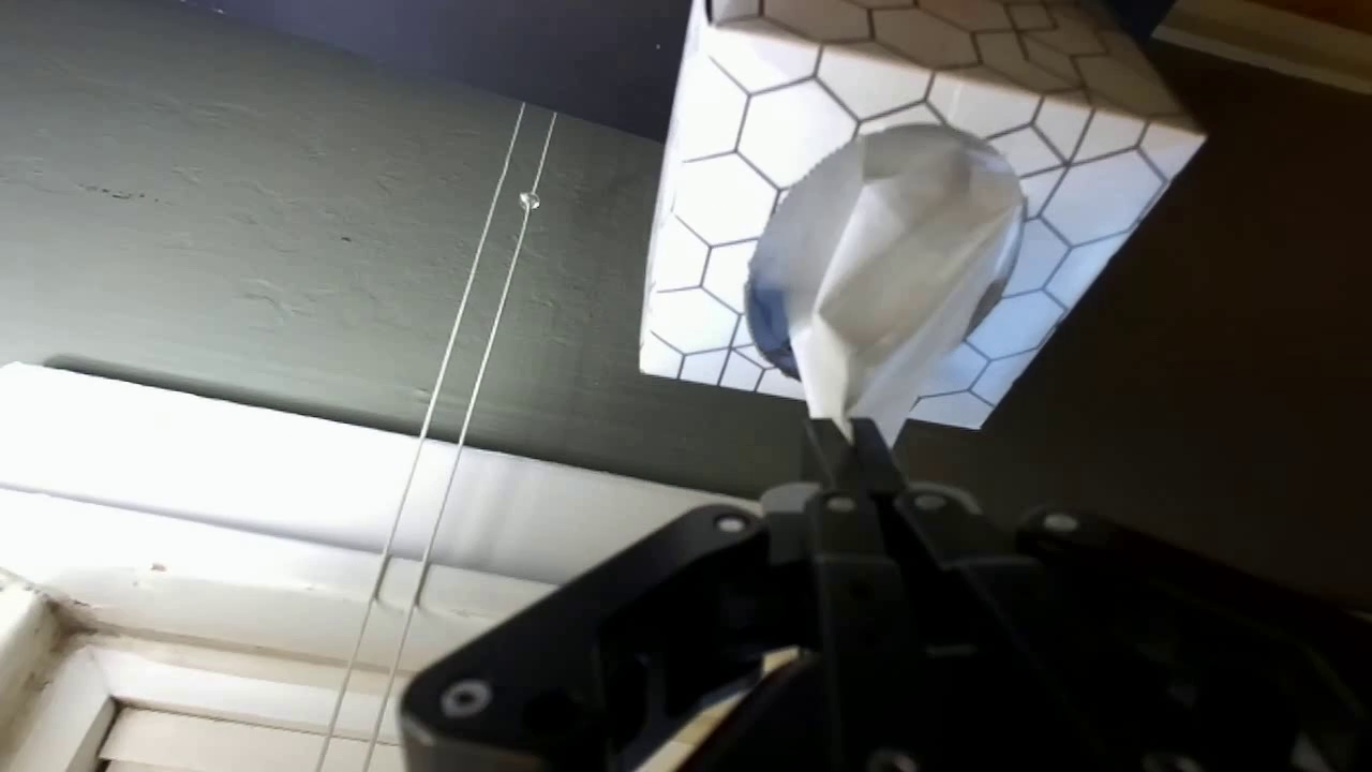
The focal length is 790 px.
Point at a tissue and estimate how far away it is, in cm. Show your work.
Location: (906, 268)
Endpoints: (787, 194), (969, 331)
Apparent size = sqrt((969 - 787)^2 + (331 - 194)^2) = 228 px
Physical size ≈ 5.5 cm
Depth = focal length * physical size / apparent size = 790 * 5.5 / 228 = 19.1 cm
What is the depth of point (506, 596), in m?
0.262
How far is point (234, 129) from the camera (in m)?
0.415
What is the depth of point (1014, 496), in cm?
38.7
